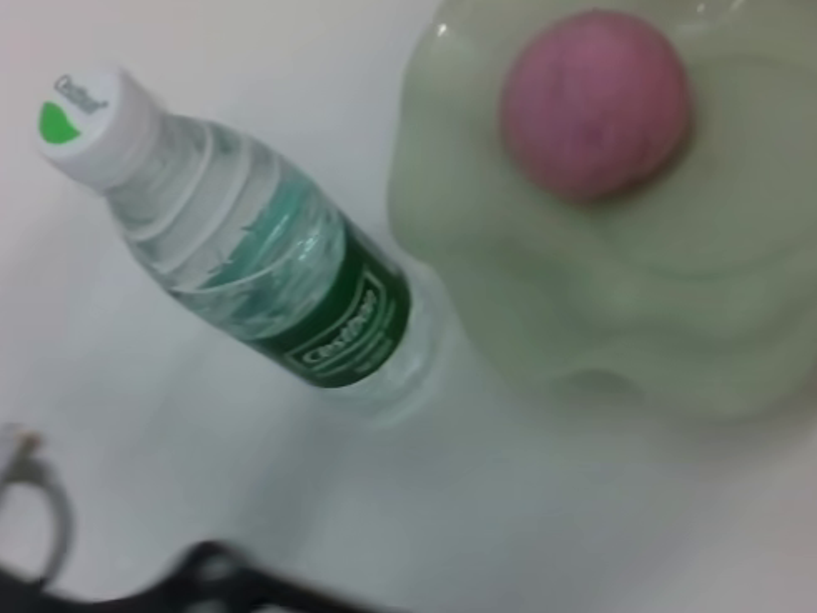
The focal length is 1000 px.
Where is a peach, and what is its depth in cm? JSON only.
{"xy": [594, 102], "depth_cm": 34.4}
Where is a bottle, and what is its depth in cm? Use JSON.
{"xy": [255, 250], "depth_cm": 31.1}
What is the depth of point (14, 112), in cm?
58.8
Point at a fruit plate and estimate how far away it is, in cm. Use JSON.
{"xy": [736, 285], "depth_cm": 35.2}
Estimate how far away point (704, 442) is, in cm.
34.3
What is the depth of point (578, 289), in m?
0.374
